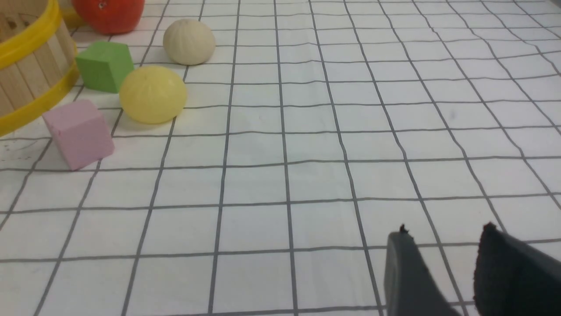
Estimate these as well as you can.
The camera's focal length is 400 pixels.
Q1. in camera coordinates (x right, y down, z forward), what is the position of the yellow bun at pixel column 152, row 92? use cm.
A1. (-11.1, -5.9, 32.5)

